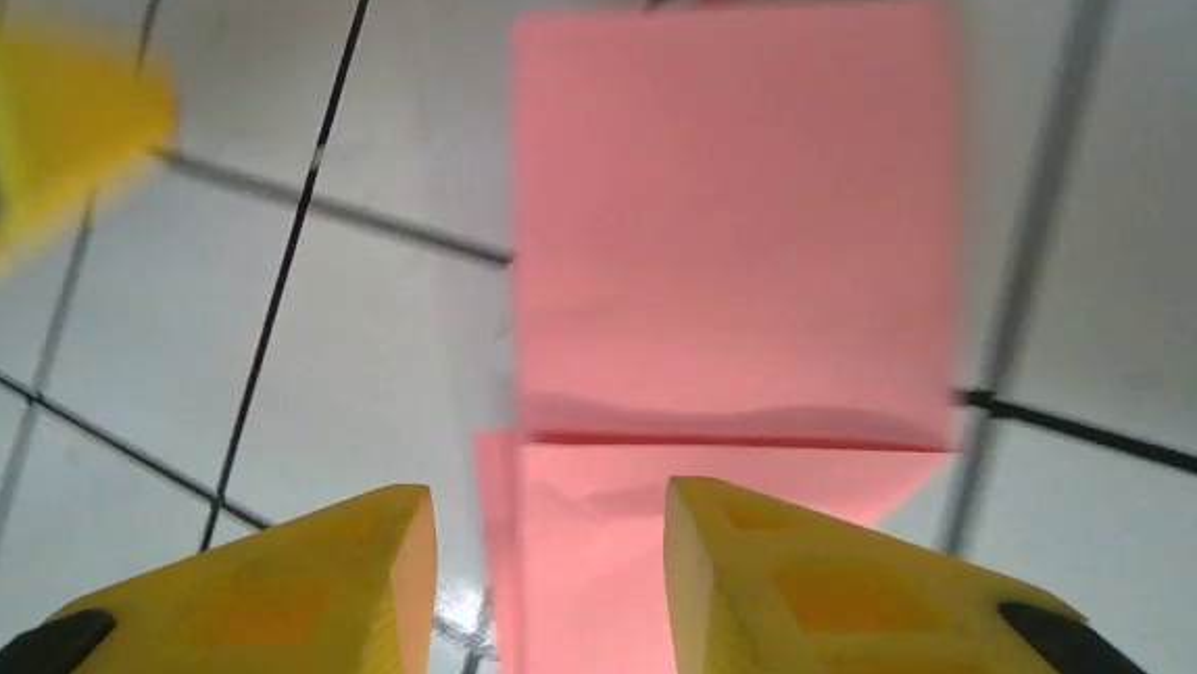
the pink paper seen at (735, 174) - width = 0.104 meters
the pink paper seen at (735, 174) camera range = 0.202 meters
